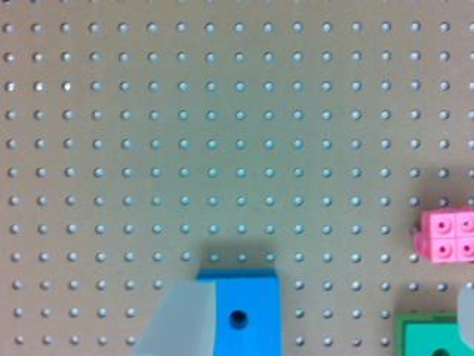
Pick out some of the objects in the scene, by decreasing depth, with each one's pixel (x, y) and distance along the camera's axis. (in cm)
blue block: [248, 301]; 36.9 cm
green block: [416, 334]; 36.9 cm
pink toy brick: [436, 224]; 36.0 cm
pink toy brick: [433, 249]; 35.9 cm

